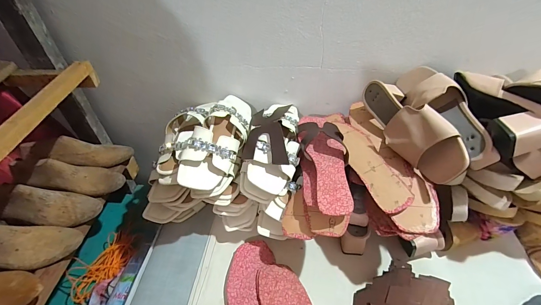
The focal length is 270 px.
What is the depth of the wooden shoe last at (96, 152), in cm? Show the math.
Endpoints: (52, 146), (129, 158)
True span ≈ 19.1 cm
Span in the image = √((129 − 52)² + (158 − 146)²) = 78 px
Depth = focal length × true span / span in the image = 270 × 19.1 / 78 = 66.1 cm
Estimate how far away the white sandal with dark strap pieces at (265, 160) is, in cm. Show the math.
Endpoints: (275, 104), (266, 204)
True span ≈ 21.0 cm
Span in the image = √((275 − 266)² + (204 − 104)²) = 100 px
Depth = focal length × true span / span in the image = 270 × 21.0 / 100 = 56.7 cm
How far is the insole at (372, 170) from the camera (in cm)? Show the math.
Endpoints: (336, 121), (400, 212)
True span ≈ 20.9 cm
Span in the image = √((400 − 336)² + (212 − 121)²) = 111 px
Depth = focal length × true span / span in the image = 270 × 20.9 / 111 = 50.8 cm
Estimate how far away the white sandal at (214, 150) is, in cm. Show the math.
Endpoints: (230, 95), (201, 191)
True span ≈ 20.5 cm
Span in the image = √((230 − 201)² + (191 − 95)²) = 100 px
Depth = focal length × true span / span in the image = 270 × 20.5 / 100 = 55.4 cm
